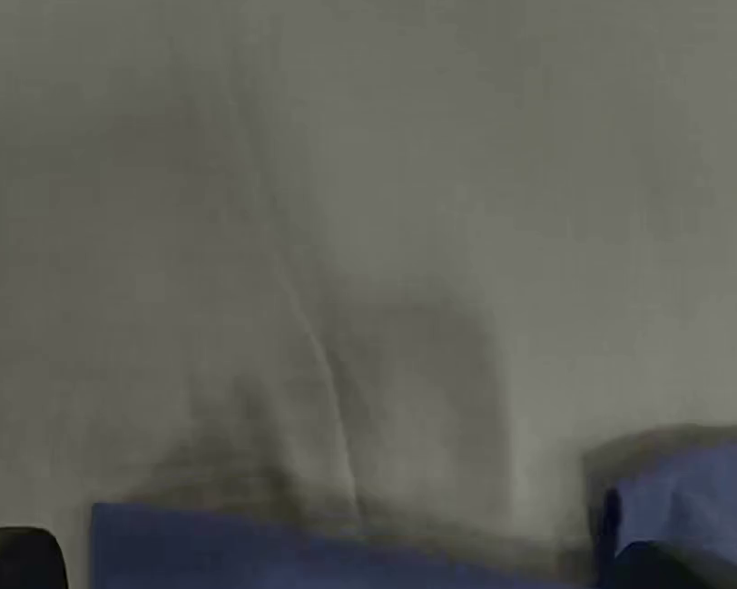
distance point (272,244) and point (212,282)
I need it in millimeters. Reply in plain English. The distance of point (272,244) from point (212,282) is about 19 mm.
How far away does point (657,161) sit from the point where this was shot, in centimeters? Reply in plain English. The depth of point (657,161) is 20.2 cm.
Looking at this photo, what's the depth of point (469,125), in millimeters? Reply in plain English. The range from the camera to point (469,125) is 173 mm.
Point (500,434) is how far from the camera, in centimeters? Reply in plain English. Measured from the camera, point (500,434) is 14.1 cm away.
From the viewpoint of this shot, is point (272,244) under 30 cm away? yep
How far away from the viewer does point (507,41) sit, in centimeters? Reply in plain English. Point (507,41) is at a depth of 19.6 cm.
